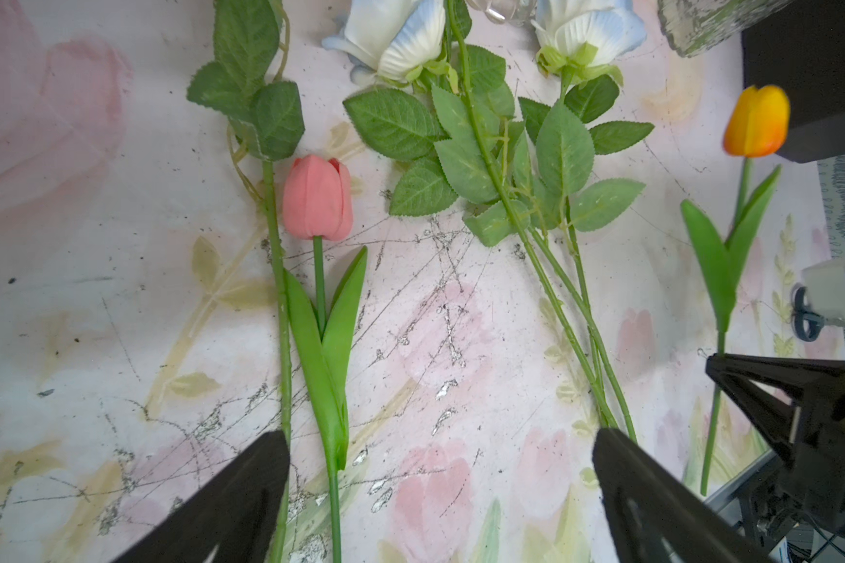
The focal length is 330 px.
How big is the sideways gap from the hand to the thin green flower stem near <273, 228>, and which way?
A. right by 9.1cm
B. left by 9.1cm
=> B. left by 9.1cm
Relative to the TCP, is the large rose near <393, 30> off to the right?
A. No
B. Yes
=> A. No
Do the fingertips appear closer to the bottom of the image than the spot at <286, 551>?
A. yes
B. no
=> B. no
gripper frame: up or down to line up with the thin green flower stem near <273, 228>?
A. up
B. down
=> A. up
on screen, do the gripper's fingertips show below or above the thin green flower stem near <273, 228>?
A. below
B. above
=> A. below
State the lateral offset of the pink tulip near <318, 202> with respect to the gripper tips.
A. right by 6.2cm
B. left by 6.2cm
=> B. left by 6.2cm
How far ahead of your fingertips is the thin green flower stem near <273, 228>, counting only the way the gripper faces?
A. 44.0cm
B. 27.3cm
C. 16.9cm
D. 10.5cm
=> D. 10.5cm
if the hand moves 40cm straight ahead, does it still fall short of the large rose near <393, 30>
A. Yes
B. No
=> B. No
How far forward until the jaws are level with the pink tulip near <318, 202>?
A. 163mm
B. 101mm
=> B. 101mm
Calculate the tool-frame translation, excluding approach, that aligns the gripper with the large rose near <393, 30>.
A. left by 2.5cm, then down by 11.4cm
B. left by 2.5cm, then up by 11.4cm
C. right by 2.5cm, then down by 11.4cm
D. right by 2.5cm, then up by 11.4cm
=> B. left by 2.5cm, then up by 11.4cm
